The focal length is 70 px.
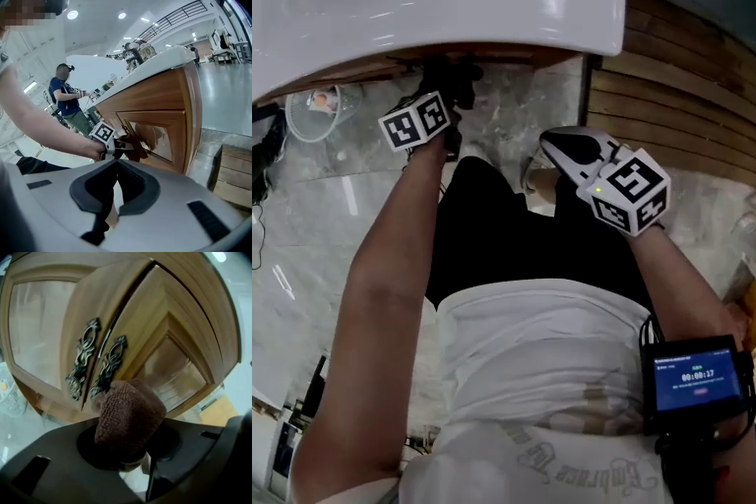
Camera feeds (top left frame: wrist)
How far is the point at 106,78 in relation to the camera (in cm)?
339.3

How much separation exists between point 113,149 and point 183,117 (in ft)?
0.736

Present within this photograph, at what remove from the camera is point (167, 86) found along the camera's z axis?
0.100m

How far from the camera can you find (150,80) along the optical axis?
0.371 feet

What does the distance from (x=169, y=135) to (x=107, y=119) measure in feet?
1.463

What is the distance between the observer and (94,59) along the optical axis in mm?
2973

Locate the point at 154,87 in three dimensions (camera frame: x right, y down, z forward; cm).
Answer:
(5.0, -6.6, 11.7)

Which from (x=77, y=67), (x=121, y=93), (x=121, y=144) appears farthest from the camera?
(x=77, y=67)

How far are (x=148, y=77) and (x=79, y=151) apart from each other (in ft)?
0.895

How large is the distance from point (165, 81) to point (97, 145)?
0.252 meters

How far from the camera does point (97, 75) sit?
3.148 metres

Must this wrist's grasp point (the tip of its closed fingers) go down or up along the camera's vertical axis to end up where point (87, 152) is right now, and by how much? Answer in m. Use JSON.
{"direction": "down", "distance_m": 0.039}

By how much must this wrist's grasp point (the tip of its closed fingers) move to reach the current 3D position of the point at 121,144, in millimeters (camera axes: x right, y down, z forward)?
(0, 20, 176)

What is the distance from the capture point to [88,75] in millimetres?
2911

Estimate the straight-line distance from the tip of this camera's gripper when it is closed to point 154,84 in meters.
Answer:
0.138

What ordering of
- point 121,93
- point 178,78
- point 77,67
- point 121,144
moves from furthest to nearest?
point 77,67 > point 121,144 > point 121,93 > point 178,78

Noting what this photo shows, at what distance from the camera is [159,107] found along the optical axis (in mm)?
139

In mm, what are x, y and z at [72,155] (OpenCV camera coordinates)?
(-1588, 905, 1812)

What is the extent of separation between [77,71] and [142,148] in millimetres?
4182

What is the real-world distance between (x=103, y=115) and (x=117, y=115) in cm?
22.8

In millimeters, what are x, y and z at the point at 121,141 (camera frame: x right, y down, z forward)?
(-18, 59, 288)

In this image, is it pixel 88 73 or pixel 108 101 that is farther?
pixel 88 73

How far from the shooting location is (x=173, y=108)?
116 mm

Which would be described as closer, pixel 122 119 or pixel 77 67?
pixel 122 119

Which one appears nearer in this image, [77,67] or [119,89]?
[119,89]

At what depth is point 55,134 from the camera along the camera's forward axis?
17.6 centimetres

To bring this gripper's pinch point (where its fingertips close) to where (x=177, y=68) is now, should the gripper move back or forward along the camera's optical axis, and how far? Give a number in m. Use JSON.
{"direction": "back", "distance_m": 0.034}
